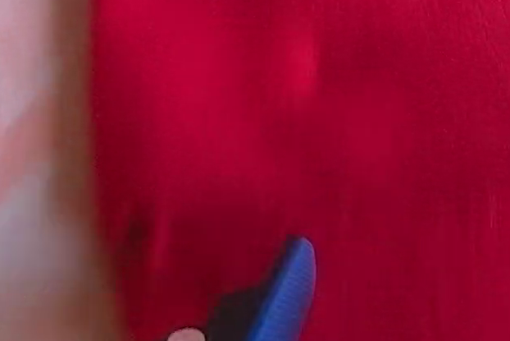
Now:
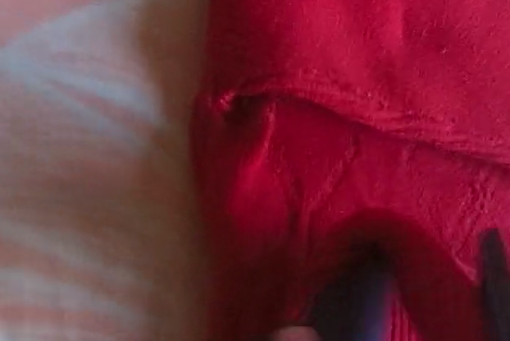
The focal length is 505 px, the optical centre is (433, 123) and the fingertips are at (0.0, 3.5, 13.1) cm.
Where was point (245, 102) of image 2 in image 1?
[141, 220]
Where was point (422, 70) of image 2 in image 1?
[352, 108]
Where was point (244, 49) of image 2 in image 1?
[116, 179]
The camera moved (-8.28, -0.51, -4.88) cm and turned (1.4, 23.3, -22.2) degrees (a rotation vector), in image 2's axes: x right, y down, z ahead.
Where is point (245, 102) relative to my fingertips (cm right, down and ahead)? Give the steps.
Same point in image 1: (141, 220)
Lens distortion: too large to triangulate
Estimated depth: about 13.1 cm
Right of the camera: about -5.1 cm
Down from the camera: about -0.6 cm
From the fingertips = (right, down, depth) - fingertips = (-5.1, -0.6, 13.1) - (0.0, 3.5, 13.1) = (-5.1, -4.1, 0.0) cm
Between the fingers? no
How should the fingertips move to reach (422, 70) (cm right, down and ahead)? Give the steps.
Same point in image 1: (352, 108)
Lens distortion: small
Without the rotation = (352, 108) rotated by (-1.4, -23.3, 22.2) degrees = (131, 40)
Parallax in x = 131 - 422 = -291 px
Pixels from centre = 131 - 433 = -302 px
Depth = (focal length * move right - pixels from centre * move ahead) / parallax = (505 * (-8.28) - (-302) * (-4.88)) / (-291) = (-4181.4 - 1473.76) / (-291) = -5655.16 / (-291) = 19.4 cm
Right of the camera = (x - centre x) * depth / focal length = (422 - 433) * 19.4 / 505 = -0.4 cm
Down from the camera = (y - centre y) * depth / focal length = (70 - 123) * 19.4 / 505 = -2.0 cm
From the fingertips = (right, down, depth) - fingertips = (-0.4, -2.0, 19.4) - (0.0, 3.5, 13.1) = (-0.4, -5.5, 6.3) cm
Between the fingers? no
